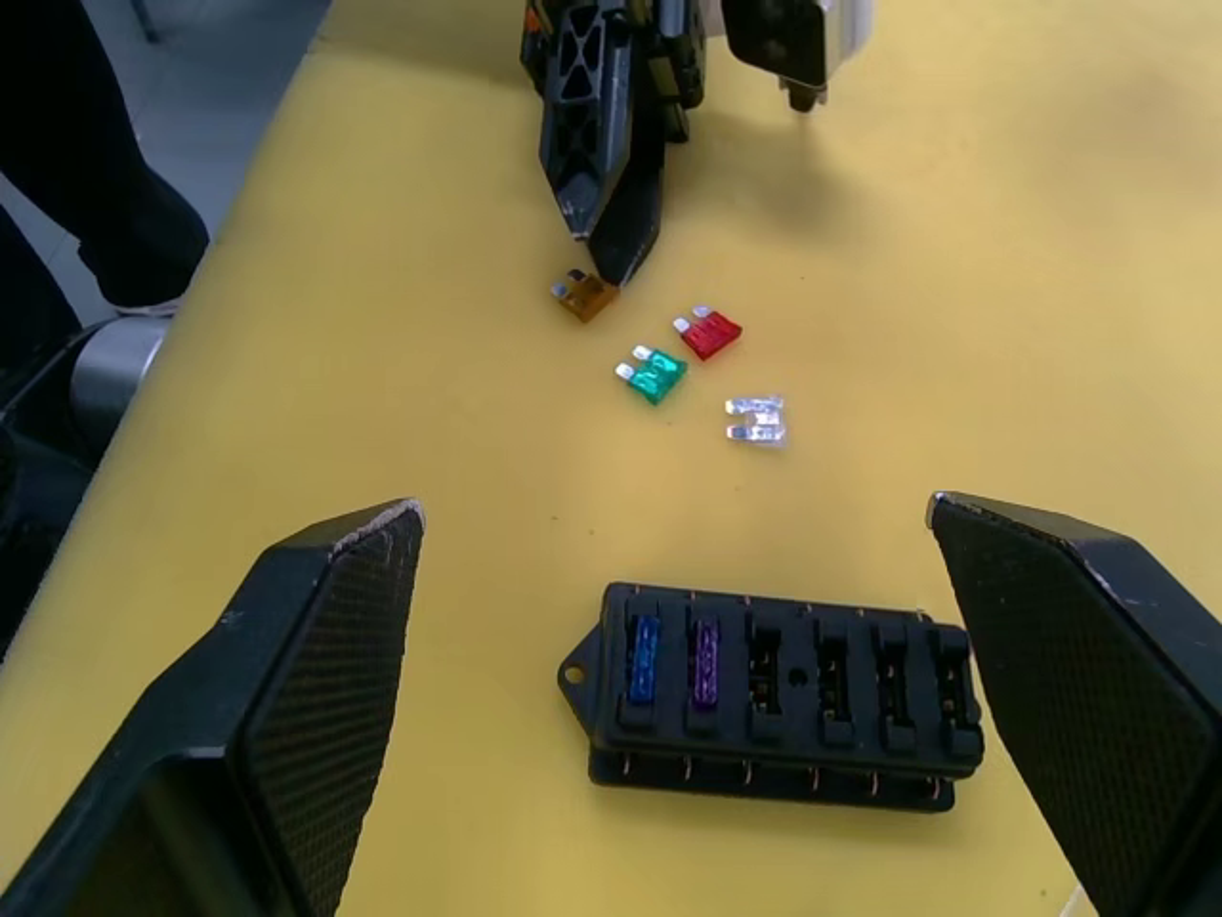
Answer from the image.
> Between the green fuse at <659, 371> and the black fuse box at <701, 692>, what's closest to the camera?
The black fuse box is nearer.
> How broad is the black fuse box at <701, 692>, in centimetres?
Just about 4.9 centimetres.
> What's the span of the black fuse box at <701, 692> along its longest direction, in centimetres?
I'd put the black fuse box at <701, 692> at 10.3 centimetres.
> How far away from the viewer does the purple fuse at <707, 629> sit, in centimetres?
Depth: 18.2 centimetres.
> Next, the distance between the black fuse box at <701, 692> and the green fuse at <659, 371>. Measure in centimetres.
About 10.6 centimetres.
